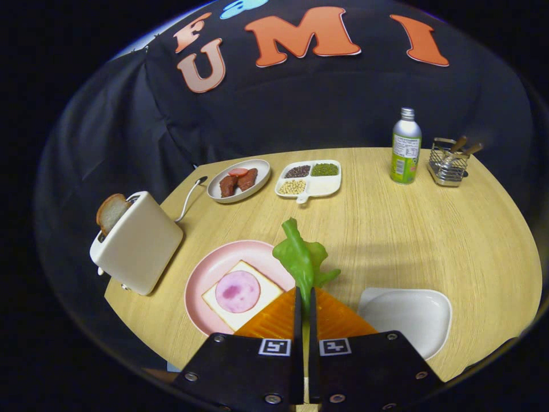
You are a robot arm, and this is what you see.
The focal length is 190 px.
The spot at (365,290) sits 22.0 cm from the camera.
The picture puts the spot at (185,96) at a depth of 75.7 cm.
The extra depth of the spot at (176,133) over the spot at (399,198) is 61.9 cm.
The picture puts the spot at (202,163) at a depth of 109.2 cm.
The depth of the spot at (205,139) is 95.7 cm.
The distance between the lens and the spot at (251,151) is 89.1 cm.
The distance from the spot at (176,133) to the spot at (365,290) is 123.2 cm.
